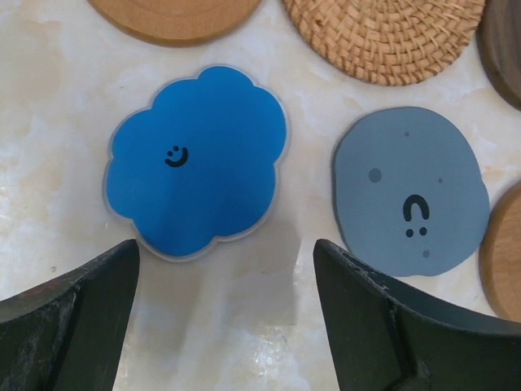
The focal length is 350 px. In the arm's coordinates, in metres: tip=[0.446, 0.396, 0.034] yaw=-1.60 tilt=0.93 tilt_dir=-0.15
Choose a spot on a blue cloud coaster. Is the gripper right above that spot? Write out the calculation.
Blue cloud coaster: pixel (198, 147)
Going straight down, the gripper lands at: (223, 244)
Gap right in the image ≈ -0.012 m
Gap up in the image ≈ 0.044 m
Image right, in the arm's axes = (cos(yaw), sin(yaw)) = (cos(-1.60), sin(-1.60)) = (-0.029, -1.000)
Image up, in the arm's axes = (-sin(yaw), cos(yaw)) = (1.000, -0.029)
Move = gap right × image right + gap up × image up = -0.012 × (-0.029, -1.000) + 0.044 × (1.000, -0.029) = (0.044, 0.011) m
New position = tip + move = (0.446, 0.396) + (0.044, 0.011) = (0.490, 0.407) m
Distance to move = √(0.044² + 0.011²) = 0.045 m
Lined up (within 0.02 m)? 0.045 ≥ 0.02, so no
